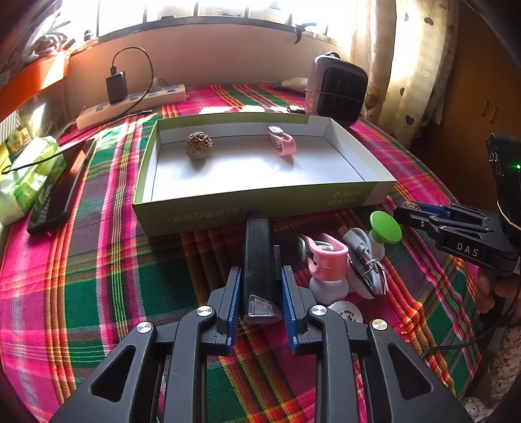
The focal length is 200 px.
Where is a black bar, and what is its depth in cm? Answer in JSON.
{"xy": [258, 260], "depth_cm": 11.2}
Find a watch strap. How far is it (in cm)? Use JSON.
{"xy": [282, 143], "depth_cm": 21.4}
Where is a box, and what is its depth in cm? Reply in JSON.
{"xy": [260, 202], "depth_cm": 14.3}
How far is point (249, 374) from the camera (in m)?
0.091
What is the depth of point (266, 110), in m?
0.332
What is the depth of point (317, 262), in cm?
11.8
